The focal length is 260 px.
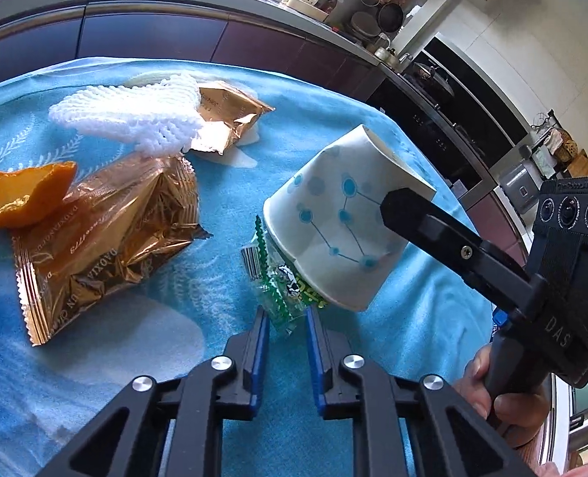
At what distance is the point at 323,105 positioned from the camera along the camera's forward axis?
0.300 metres

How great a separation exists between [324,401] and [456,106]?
1.773 m

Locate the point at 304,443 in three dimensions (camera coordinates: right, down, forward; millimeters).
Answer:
(6, 97, 95)

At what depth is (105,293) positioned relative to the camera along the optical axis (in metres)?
0.078

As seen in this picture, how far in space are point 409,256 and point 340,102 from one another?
0.241m

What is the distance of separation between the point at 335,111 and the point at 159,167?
0.902ft

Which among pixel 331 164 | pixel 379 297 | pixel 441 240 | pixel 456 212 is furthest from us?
pixel 456 212

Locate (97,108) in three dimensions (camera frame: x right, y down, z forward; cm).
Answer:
(-10.9, -7.5, 10.2)

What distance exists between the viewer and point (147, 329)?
0.299 ft

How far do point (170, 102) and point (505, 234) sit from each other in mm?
1754

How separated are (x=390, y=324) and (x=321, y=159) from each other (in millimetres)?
123

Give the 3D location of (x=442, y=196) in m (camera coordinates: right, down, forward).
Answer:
(0.263, -0.076, 0.405)

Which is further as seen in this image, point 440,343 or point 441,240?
point 440,343

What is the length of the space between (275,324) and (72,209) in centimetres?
11.2

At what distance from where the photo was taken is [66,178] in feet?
0.248

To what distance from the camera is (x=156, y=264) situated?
0.098 meters

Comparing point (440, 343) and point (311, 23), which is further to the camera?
point (311, 23)

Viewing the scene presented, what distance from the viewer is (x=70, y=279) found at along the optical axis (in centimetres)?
7.0

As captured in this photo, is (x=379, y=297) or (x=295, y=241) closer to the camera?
(x=295, y=241)

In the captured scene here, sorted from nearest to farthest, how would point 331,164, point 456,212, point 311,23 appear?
1. point 331,164
2. point 456,212
3. point 311,23

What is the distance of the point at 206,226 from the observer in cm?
13.5

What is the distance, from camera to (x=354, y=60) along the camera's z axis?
37.99 inches

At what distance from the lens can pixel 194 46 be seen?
42.6cm
